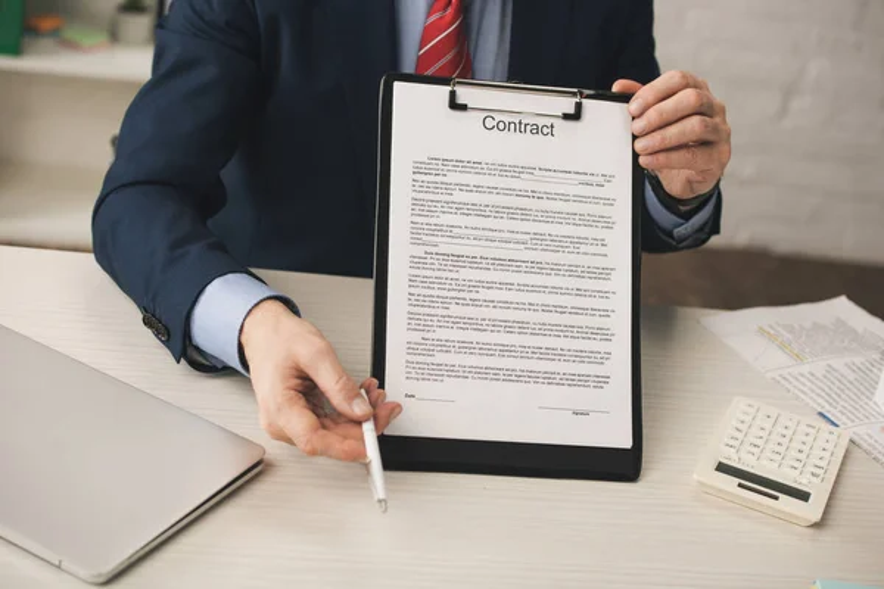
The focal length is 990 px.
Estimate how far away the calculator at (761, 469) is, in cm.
95.3
